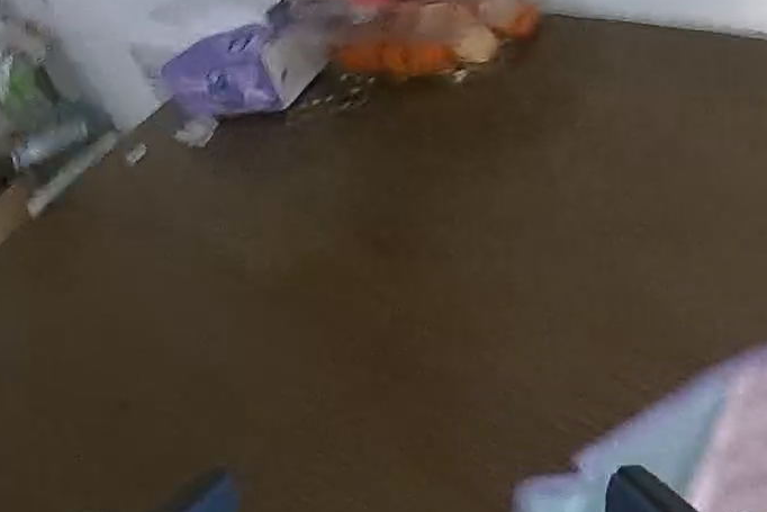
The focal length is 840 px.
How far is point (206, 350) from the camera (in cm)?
57.6
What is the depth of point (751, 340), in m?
0.421
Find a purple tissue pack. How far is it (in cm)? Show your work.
Location: (253, 69)
Edge pixels: (239, 28), (247, 113)
Size in the image = sqrt((247 - 239)^2 + (113 - 28)^2) = 85 px
Actual size ≈ 8.4 cm
Depth = focal length * actual size / size in the image = 840 * 8.4 / 85 = 83.0 cm
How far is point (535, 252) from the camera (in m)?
0.531
